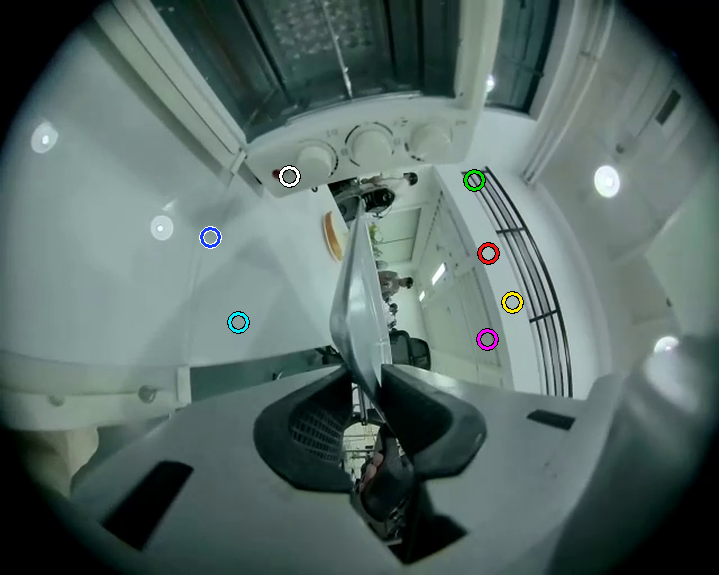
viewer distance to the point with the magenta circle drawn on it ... 9 ft
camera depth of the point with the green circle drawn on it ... 9 ft
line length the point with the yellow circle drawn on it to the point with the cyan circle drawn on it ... 9 ft
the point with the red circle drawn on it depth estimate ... 7 ft
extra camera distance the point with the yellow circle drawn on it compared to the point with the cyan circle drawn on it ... 6 ft
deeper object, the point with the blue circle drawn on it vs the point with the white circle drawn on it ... the point with the white circle drawn on it
